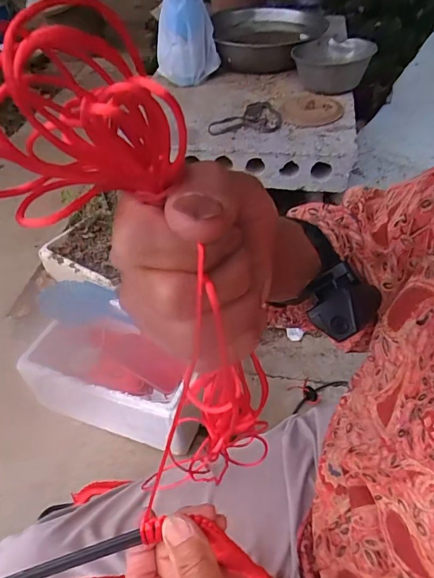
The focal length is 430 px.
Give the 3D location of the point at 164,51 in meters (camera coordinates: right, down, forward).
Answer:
(-0.121, -0.549, 0.986)

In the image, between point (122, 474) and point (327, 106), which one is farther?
point (327, 106)

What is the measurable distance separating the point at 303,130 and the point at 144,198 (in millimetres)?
767

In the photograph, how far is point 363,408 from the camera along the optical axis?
0.352 meters

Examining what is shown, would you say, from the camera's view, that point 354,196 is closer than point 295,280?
No

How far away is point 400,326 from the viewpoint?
30.9cm

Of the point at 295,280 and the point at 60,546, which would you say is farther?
the point at 60,546

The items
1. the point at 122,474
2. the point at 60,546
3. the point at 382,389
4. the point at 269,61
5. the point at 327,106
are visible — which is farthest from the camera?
the point at 269,61

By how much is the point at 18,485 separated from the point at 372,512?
71.9 cm

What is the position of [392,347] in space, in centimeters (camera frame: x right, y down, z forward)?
(12.9, 4.3, 31.5)

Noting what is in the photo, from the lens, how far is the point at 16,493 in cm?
79.7

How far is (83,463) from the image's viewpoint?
2.698 ft

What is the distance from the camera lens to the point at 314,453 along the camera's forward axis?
1.415 feet

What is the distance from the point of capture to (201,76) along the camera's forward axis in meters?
1.025

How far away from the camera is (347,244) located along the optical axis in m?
0.336

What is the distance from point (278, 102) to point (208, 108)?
15.4 centimetres

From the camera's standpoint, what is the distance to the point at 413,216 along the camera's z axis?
302mm

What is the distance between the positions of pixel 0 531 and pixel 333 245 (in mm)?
773

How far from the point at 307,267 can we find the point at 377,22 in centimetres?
218.1

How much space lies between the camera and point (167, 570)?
10.67 inches

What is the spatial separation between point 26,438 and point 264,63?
99.4 centimetres

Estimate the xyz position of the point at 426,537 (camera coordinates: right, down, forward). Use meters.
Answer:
(0.136, 0.162, 0.278)

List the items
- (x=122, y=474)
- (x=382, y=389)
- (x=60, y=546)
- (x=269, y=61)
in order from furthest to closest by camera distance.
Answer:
1. (x=269, y=61)
2. (x=122, y=474)
3. (x=60, y=546)
4. (x=382, y=389)
